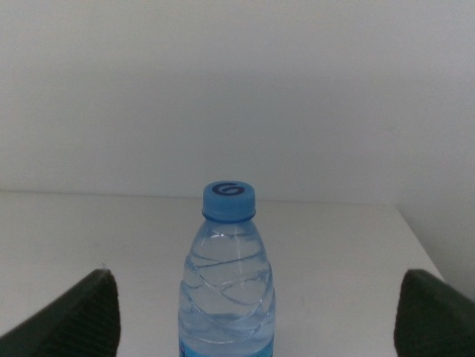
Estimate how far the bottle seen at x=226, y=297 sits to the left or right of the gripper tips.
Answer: left: 1.2 centimeters
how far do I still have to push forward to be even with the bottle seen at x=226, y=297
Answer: 12.7 centimeters
